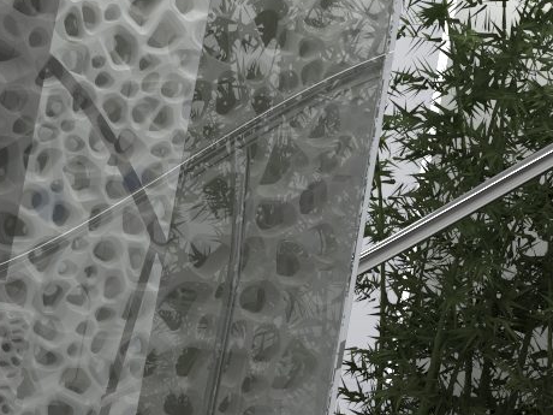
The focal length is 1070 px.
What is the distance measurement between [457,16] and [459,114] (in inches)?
58.6

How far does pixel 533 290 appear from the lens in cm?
482

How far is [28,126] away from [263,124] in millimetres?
431

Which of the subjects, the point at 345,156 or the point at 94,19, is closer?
the point at 94,19

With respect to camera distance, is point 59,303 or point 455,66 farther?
point 455,66

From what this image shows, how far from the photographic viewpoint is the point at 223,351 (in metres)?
1.87

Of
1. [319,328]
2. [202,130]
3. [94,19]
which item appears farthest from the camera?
[319,328]

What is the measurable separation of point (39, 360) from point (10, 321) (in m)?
0.08

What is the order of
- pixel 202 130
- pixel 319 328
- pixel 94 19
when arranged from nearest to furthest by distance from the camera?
pixel 94 19, pixel 202 130, pixel 319 328

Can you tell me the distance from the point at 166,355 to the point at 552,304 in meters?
2.90

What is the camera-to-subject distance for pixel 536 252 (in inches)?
224

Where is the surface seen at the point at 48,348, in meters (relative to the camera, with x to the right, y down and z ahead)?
(-0.37, 0.23, 1.71)

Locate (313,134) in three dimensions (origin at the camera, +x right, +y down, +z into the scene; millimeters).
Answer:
(65, -132, 1931)

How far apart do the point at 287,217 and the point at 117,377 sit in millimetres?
413

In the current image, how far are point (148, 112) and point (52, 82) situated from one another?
18cm

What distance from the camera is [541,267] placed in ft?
15.0

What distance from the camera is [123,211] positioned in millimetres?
1753

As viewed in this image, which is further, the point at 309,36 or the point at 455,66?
the point at 455,66

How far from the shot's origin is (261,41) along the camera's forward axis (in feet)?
6.11

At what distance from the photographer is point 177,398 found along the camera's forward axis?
183cm

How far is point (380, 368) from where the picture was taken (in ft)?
19.1

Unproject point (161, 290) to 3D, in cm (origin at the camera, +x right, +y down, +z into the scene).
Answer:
(-19, 14, 180)

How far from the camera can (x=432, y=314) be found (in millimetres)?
4991
